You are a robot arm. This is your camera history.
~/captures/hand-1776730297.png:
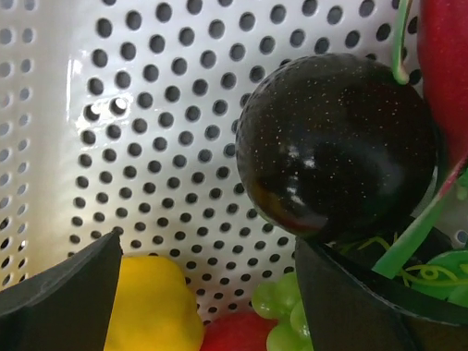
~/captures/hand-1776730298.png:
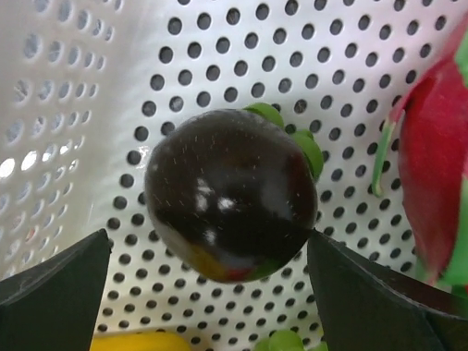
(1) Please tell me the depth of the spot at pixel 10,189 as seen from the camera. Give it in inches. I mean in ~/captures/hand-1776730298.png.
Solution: 4.1 inches
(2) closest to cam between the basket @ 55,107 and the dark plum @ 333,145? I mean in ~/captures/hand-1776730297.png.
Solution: The dark plum
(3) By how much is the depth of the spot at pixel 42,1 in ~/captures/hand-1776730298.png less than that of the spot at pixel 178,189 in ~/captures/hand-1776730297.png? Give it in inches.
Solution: 3.5 inches
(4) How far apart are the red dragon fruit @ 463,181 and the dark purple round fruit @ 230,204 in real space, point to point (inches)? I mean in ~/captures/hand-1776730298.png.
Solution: 2.6 inches
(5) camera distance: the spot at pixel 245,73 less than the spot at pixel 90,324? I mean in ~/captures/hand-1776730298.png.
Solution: Nope
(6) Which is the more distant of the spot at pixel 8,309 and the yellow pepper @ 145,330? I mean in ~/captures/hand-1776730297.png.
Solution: The yellow pepper @ 145,330
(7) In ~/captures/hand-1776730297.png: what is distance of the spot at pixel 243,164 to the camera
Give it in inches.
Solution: 5.1 inches
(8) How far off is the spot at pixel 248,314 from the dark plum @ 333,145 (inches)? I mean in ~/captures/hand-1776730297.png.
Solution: 4.8 inches
